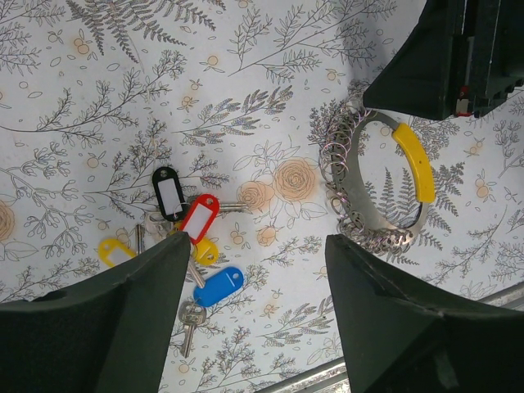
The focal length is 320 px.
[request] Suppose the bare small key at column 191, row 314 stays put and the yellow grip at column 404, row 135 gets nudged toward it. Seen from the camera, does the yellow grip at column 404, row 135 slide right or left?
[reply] left
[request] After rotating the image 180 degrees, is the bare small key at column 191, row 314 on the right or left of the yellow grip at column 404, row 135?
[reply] right
